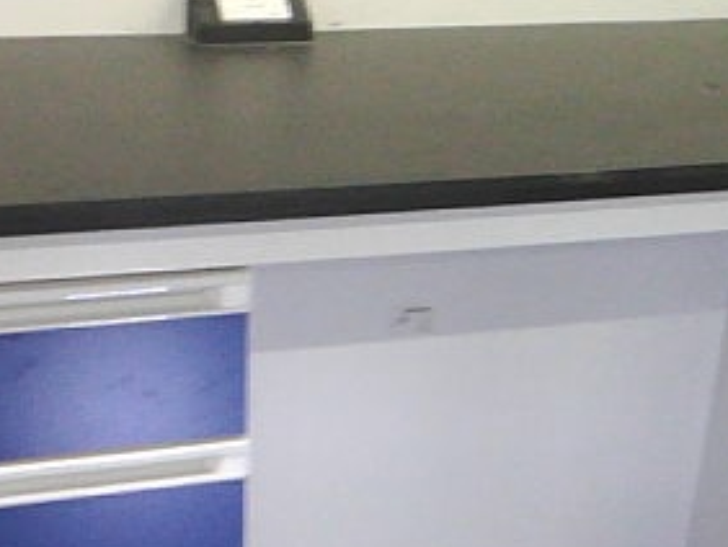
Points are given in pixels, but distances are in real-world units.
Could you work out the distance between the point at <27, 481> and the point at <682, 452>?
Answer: 918 mm.
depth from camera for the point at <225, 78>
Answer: 1263 mm.
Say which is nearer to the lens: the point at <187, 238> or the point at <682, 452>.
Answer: The point at <187, 238>.
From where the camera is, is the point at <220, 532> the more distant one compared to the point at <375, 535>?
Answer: No.
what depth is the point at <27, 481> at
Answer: 937 mm.
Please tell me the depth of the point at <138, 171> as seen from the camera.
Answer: 940 mm.
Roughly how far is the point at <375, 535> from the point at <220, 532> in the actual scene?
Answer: 493 mm.
